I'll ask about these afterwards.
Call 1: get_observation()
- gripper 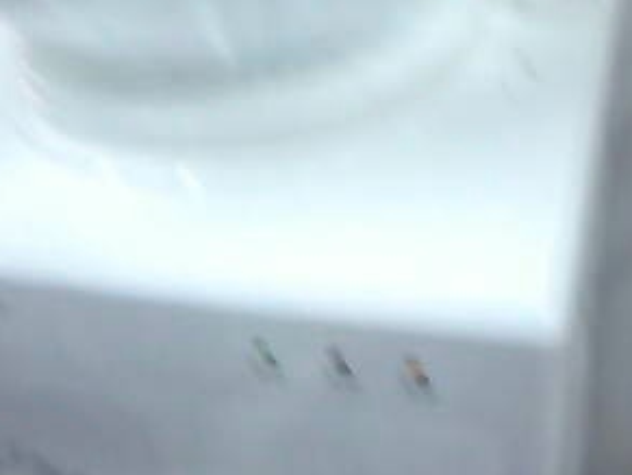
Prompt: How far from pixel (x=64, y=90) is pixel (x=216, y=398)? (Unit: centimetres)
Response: Going straight from pixel (x=216, y=398) to pixel (x=64, y=90) covers 13.0 centimeters.

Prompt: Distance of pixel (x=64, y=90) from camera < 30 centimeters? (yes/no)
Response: No

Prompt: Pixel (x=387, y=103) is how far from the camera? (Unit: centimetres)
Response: Pixel (x=387, y=103) sits 35.4 centimeters from the camera.

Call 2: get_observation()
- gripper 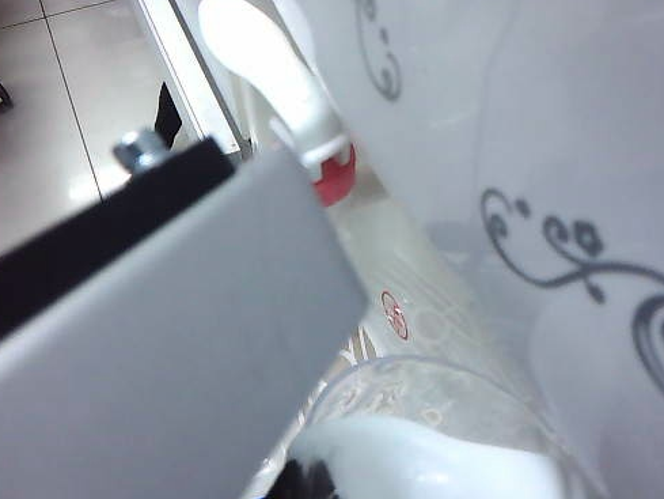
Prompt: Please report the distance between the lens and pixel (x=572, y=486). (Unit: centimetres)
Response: The camera is separated from pixel (x=572, y=486) by 10.5 centimeters.

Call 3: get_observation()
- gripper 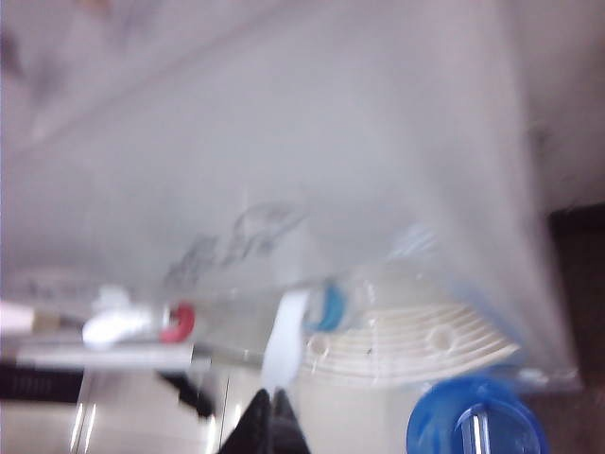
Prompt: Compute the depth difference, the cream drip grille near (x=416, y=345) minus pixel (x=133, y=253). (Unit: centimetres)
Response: Taking pixel (x=133, y=253) as the reference, the cream drip grille near (x=416, y=345) is farther away by 21.8 centimeters.

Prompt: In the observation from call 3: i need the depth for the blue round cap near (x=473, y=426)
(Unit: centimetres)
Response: The distance from the camera to the blue round cap near (x=473, y=426) is 72.7 centimeters.

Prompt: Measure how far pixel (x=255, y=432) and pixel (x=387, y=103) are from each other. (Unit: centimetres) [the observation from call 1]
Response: The vector from pixel (x=255, y=432) to pixel (x=387, y=103) has a length of 12.4 centimeters.

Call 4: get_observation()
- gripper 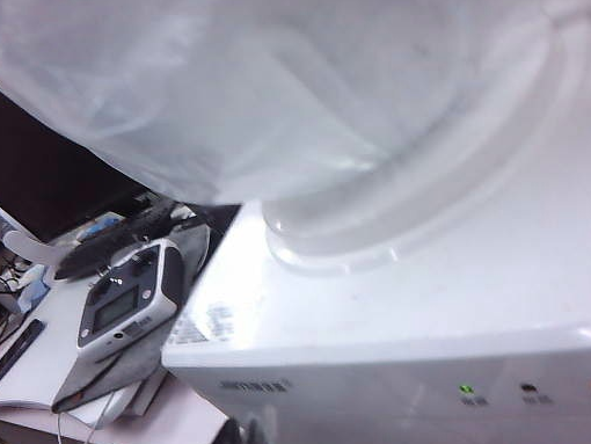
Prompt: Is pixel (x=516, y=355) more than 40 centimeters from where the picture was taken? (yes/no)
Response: No

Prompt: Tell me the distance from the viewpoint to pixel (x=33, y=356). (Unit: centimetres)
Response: Measured from the camera, pixel (x=33, y=356) is 105.9 centimeters away.

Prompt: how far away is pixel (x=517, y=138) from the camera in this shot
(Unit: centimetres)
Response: The range from the camera to pixel (x=517, y=138) is 23.8 centimeters.

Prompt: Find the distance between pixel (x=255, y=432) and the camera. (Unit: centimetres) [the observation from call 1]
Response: Pixel (x=255, y=432) appears at a camera distance of 33.8 centimeters.

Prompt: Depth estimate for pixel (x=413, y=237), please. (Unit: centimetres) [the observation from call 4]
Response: Seen from the camera, pixel (x=413, y=237) lies at a depth of 24.8 centimeters.

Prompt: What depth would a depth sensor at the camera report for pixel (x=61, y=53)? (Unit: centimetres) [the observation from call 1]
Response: As far as I can tell, pixel (x=61, y=53) is 38.2 centimeters from the camera.

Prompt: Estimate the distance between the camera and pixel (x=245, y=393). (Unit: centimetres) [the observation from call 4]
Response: Pixel (x=245, y=393) has a depth from the camera of 30.7 centimeters.

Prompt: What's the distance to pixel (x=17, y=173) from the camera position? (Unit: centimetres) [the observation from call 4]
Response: Measured from the camera, pixel (x=17, y=173) is 111.9 centimeters away.

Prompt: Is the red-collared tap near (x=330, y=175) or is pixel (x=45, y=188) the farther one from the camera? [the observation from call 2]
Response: Between the red-collared tap near (x=330, y=175) and pixel (x=45, y=188), the more distant from the lens is pixel (x=45, y=188).

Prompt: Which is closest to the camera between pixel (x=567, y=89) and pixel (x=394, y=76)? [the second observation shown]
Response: Depth-wise, of pixel (x=567, y=89) and pixel (x=394, y=76), the nearer is pixel (x=567, y=89).

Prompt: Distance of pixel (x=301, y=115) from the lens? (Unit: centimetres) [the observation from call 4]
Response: Pixel (x=301, y=115) appears at a camera distance of 20.1 centimeters.

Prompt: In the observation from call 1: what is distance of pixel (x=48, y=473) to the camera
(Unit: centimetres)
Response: Pixel (x=48, y=473) appears at a camera distance of 39.5 centimeters.

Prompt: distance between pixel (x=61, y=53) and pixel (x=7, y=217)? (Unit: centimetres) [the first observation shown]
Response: The vector from pixel (x=61, y=53) to pixel (x=7, y=217) has a length of 7.7 centimeters.

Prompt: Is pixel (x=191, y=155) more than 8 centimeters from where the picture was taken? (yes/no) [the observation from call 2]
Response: No

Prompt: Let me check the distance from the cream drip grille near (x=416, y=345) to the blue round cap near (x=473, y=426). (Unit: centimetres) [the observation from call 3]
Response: The cream drip grille near (x=416, y=345) and the blue round cap near (x=473, y=426) sit about 46.3 centimeters from each other.

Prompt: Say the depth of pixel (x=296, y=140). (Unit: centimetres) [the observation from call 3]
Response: The distance from the camera to pixel (x=296, y=140) is 9.2 centimeters.

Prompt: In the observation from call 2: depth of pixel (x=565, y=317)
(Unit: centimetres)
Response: The camera sees pixel (x=565, y=317) at a depth of 8.1 centimeters.

